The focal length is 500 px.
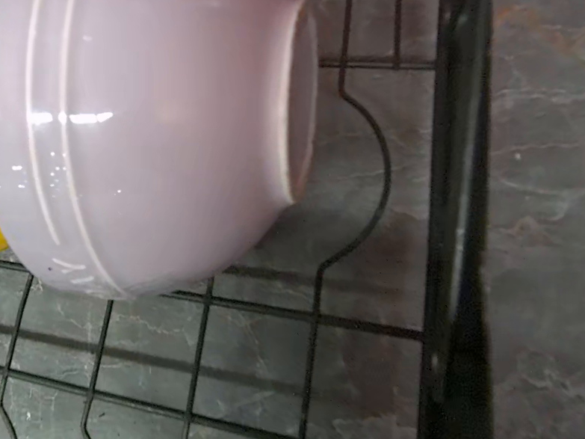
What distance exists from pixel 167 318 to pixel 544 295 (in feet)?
0.42

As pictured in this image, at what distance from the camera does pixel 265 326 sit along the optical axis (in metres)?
0.20

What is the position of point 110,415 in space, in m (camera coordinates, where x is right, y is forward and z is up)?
(-0.070, 0.185, -0.071)

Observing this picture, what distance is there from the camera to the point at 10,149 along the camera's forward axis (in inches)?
3.88

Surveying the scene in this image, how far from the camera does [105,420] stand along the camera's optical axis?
0.605ft

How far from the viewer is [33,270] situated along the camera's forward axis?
0.396 feet

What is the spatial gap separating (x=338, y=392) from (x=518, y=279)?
7.0 cm

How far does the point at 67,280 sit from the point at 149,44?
6.2 cm

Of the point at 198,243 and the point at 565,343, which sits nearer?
the point at 198,243

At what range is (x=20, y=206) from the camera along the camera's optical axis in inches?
4.11

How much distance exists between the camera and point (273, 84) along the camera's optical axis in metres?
0.12

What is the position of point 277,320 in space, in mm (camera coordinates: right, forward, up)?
(-8, 196, -35)

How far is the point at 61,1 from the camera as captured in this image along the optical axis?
95 mm

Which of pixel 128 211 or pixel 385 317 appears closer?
pixel 128 211

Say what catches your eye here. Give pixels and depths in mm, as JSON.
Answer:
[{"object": "pale pink bowl", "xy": [133, 89], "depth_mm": 100}]

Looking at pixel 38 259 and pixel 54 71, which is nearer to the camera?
pixel 54 71

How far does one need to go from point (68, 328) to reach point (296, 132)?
5.01 inches

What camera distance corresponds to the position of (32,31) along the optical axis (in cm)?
9.5
